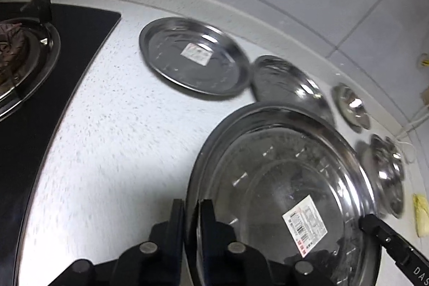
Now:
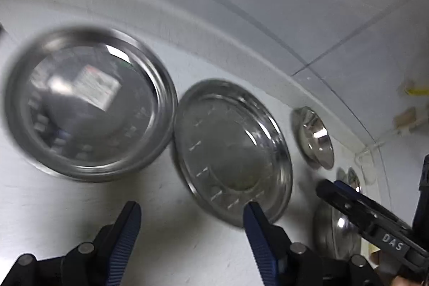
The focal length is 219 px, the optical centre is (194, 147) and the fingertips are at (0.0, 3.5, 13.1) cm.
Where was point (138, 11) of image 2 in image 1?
[216, 12]
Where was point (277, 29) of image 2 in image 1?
[308, 20]
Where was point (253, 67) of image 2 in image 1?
[296, 52]
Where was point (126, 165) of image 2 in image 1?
[224, 92]
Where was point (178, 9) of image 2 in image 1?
[241, 11]
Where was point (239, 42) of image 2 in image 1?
[283, 32]
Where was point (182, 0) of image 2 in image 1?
[243, 5]
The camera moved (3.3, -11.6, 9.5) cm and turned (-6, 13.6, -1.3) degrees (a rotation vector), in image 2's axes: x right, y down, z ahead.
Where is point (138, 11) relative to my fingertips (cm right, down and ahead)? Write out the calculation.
Match in image 1: (216, 12)
Lens distortion: too large to triangulate
Depth by eye: about 22.7 cm
Right of the camera: about -6.9 cm
Down from the camera: about -16.7 cm
From the fingertips = (right, down, depth) - fingertips = (-6.9, -16.7, 22.7) - (0.0, 3.5, 13.1) = (-6.9, -20.2, 9.6) cm
Would closing now pinch that exact spot? no
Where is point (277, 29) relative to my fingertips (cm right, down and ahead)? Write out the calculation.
Match in image 1: (308, 20)
Lens distortion: too large to triangulate
Depth by eye: about 26.1 cm
Right of the camera: about 11.8 cm
Down from the camera: about -16.6 cm
From the fingertips = (right, down, depth) - fingertips = (11.8, -16.6, 26.1) - (0.0, 3.5, 13.1) = (11.8, -20.1, 13.0) cm
Would closing now pinch that exact spot? no
